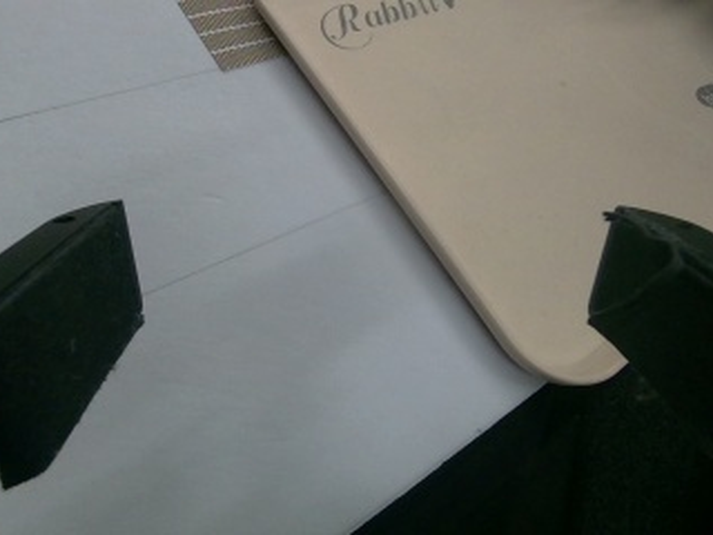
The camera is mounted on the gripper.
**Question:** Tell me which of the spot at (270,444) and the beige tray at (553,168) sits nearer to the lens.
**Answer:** The spot at (270,444).

